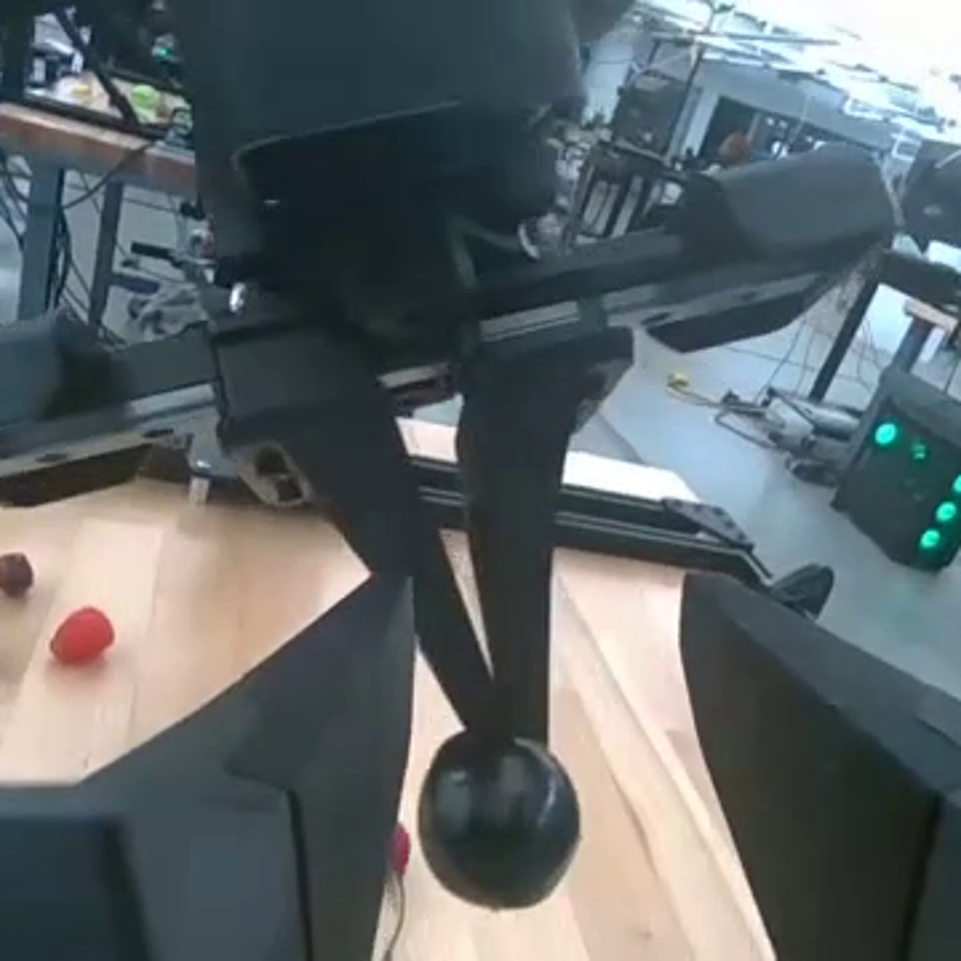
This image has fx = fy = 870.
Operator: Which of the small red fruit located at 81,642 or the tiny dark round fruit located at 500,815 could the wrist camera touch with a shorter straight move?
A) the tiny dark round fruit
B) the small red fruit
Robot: A
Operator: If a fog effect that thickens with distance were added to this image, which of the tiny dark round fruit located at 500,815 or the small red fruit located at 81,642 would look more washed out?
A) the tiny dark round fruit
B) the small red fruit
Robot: B
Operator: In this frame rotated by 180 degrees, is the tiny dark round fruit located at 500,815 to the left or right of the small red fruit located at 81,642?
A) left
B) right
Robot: A
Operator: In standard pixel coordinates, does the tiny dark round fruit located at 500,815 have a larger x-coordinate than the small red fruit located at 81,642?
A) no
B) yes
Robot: B
